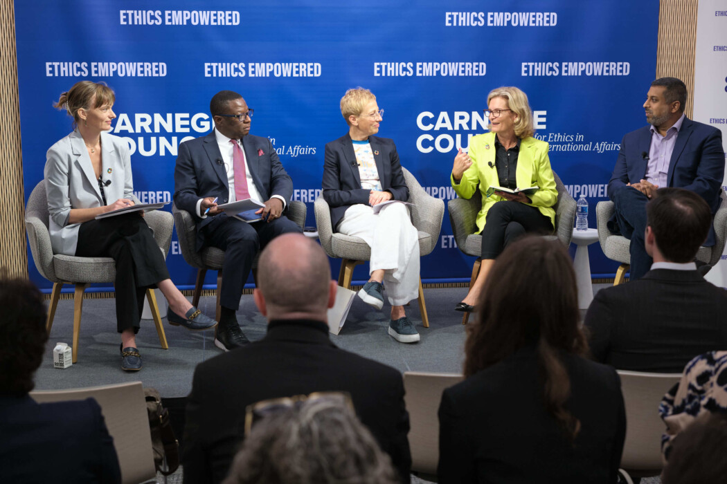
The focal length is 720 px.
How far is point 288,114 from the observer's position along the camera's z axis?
16.2ft

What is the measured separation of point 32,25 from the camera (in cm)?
462

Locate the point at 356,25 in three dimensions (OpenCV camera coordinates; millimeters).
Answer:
(-50, -1483, 4910)

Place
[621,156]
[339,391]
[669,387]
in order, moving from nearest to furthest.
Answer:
[339,391] < [669,387] < [621,156]

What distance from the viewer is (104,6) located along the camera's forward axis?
467 cm

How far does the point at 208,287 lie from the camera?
502cm

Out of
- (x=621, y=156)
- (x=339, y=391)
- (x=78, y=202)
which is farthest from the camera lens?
(x=621, y=156)

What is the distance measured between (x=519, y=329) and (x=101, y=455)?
831 millimetres

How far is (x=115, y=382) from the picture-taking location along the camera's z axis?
3.37 meters

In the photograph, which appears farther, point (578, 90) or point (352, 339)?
point (578, 90)

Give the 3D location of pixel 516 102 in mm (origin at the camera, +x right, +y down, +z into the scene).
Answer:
(933, -849, 4359)

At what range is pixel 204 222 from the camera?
3941mm

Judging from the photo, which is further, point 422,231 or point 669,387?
point 422,231

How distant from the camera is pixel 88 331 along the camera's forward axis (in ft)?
13.8

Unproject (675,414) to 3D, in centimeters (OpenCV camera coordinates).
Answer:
(63, 35, 145)

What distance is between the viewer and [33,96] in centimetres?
468

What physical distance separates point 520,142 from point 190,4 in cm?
235

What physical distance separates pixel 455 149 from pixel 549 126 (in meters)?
0.70

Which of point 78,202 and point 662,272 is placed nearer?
point 662,272

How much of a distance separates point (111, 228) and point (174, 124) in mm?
1372

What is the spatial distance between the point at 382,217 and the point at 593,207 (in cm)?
197

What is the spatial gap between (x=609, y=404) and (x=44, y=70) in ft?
14.4

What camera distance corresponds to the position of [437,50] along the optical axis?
4.98 metres
